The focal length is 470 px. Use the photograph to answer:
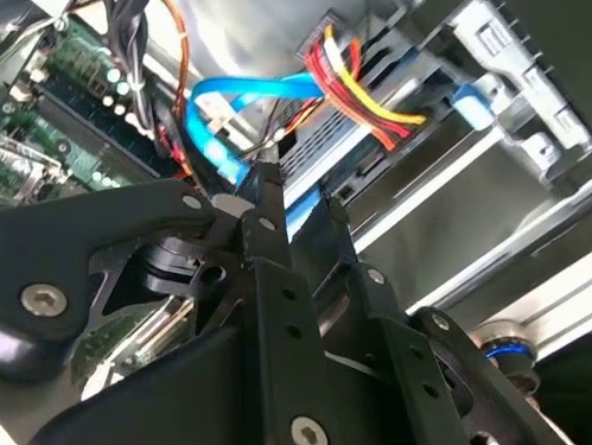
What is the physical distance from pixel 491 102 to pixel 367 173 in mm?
55

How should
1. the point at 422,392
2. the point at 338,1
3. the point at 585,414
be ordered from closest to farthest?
1. the point at 422,392
2. the point at 338,1
3. the point at 585,414

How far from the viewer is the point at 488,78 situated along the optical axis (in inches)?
7.16

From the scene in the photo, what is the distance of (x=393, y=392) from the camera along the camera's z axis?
8.3cm

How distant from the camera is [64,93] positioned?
292 mm

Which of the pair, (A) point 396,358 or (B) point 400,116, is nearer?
(A) point 396,358

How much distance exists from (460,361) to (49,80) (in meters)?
0.29

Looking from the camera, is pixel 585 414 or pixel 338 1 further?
pixel 585 414

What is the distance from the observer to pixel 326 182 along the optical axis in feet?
0.71

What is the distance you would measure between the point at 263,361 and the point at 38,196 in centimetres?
33.9

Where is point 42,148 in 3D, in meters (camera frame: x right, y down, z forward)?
(-0.185, -0.054, 0.331)

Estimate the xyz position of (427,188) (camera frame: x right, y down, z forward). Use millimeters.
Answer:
(57, -15, 210)

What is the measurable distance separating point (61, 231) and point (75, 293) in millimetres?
15

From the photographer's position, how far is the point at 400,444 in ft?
0.25

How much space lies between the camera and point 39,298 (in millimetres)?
65

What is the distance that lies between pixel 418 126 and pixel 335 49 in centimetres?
4.5

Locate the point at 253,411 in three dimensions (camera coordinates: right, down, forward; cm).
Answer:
(-0.6, 2.7, 6.6)

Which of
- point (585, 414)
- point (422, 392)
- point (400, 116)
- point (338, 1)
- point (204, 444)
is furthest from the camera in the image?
point (585, 414)

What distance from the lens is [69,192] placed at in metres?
0.35

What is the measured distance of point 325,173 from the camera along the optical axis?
8.57 inches

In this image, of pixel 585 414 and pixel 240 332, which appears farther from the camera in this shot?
pixel 585 414

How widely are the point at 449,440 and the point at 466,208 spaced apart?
8.67 inches

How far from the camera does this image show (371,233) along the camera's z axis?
221mm
